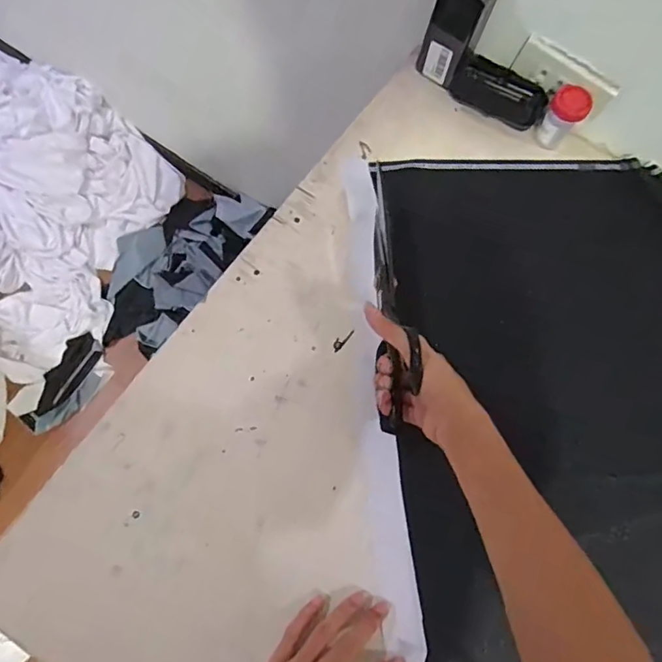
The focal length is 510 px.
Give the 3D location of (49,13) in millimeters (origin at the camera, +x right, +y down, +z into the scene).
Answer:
(-881, -993, 1608)

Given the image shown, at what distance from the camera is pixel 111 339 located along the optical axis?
1.35 m

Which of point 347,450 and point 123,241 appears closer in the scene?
point 347,450

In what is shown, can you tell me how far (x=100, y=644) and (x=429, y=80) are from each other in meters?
0.73

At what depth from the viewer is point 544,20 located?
3.520ft

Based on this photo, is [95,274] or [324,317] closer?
[324,317]

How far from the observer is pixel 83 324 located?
4.448ft

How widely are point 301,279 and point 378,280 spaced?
0.282 ft

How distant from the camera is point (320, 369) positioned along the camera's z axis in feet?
1.78

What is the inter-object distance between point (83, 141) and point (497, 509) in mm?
1502

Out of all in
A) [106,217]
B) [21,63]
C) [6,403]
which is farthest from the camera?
[21,63]

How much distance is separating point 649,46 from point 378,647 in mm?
1136

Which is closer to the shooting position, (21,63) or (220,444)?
(220,444)

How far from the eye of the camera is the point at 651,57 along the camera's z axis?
98.4 cm

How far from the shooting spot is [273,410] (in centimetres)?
52.4

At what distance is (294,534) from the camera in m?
0.50

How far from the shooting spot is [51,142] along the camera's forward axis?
4.611ft

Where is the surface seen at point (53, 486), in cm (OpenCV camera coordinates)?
(-25.7, 14.4, 47.6)

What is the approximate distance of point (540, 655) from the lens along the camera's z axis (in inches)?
12.56

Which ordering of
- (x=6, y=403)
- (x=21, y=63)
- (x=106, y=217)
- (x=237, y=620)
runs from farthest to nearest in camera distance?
(x=21, y=63) > (x=106, y=217) > (x=6, y=403) > (x=237, y=620)

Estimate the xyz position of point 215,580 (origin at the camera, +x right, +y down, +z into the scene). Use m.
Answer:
(-0.108, 0.233, 0.480)

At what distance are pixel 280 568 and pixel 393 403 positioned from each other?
0.622ft

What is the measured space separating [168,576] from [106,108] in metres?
1.41
